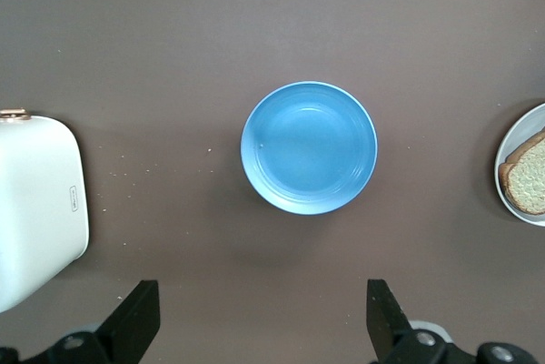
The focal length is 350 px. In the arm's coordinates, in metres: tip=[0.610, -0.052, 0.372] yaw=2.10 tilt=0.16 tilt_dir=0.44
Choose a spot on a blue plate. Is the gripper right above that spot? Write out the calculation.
Blue plate: at (308, 140)
Where the gripper would land: (282, 135)
Gap right in the picture ≈ 0.038 m
Gap up in the picture ≈ -0.008 m
Picture right, in the arm's axes = (cos(yaw), sin(yaw)) = (cos(2.10), sin(2.10)) = (-0.505, 0.863)
Picture up, in the arm's axes = (-sin(yaw), cos(yaw)) = (-0.863, -0.505)
Move = gap right × picture right + gap up × picture up = 0.038 × (-0.505, 0.863) + (-0.008) × (-0.863, -0.505) = (-0.012, 0.037) m
Goal = tip + move = (0.610, -0.052) + (-0.012, 0.037) = (0.598, -0.015) m
Distance to move = √((-0.012)² + 0.037²) = 0.039 m
Lined up (within 0.02 m)? 0.039 ≥ 0.02, so no
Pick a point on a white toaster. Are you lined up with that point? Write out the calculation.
White toaster: at (40, 207)
Where the gripper would land: (282, 135)
Gap right in the picture ≈ -0.306 m
Gap up in the picture ≈ -0.066 m
Picture right, in the arm's axes = (cos(yaw), sin(yaw)) = (cos(2.10), sin(2.10)) = (-0.505, 0.863)
Picture up, in the arm's axes = (-sin(yaw), cos(yaw)) = (-0.863, -0.505)
Move = gap right × picture right + gap up × picture up = -0.306 × (-0.505, 0.863) + (-0.066) × (-0.863, -0.505) = (0.211, -0.231) m
Goal = tip + move = (0.610, -0.052) + (0.211, -0.231) = (0.821, -0.283) m
Distance to move = √(0.211² + (-0.231)²) = 0.313 m
Lined up (within 0.02 m)? 0.313 ≥ 0.02, so no
